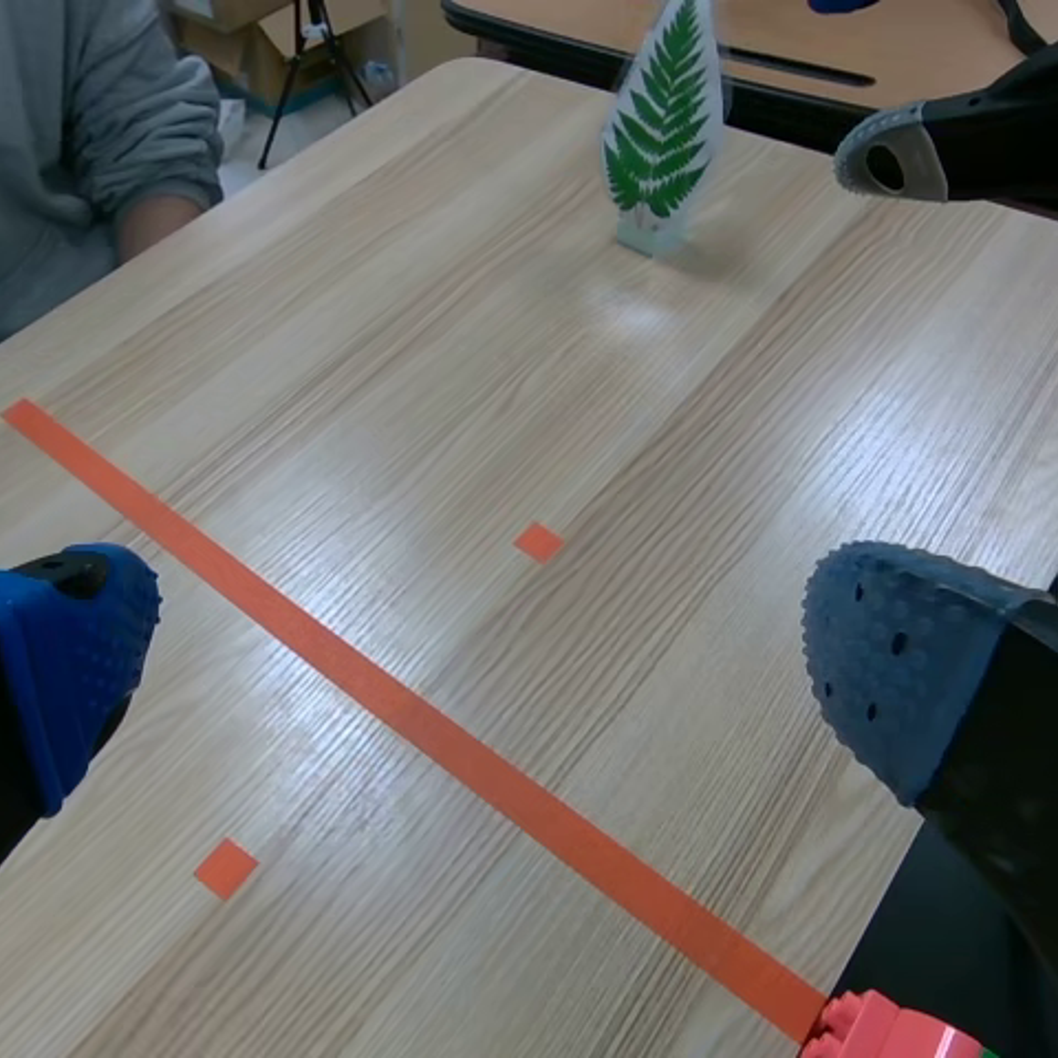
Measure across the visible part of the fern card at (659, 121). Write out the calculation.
Physical span ≈ 7.6 cm
Endpoints: (613, 105), (722, 143)
Span in the image = √((722 − 613)² + (143 − 105)²) = 115 px
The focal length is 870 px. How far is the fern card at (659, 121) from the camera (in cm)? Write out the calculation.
Distance from the camera = focal length × physical span ÷ span in the image = 870 × 7.6 ÷ 115 = 57.5 cm
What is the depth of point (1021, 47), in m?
0.70
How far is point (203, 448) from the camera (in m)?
0.52
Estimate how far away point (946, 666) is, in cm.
8.7
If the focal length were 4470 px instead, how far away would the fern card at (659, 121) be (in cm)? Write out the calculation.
Distance from the camera = focal length × physical span ÷ span in the image = 4470 × 7.6 ÷ 115 = 295.4 cm
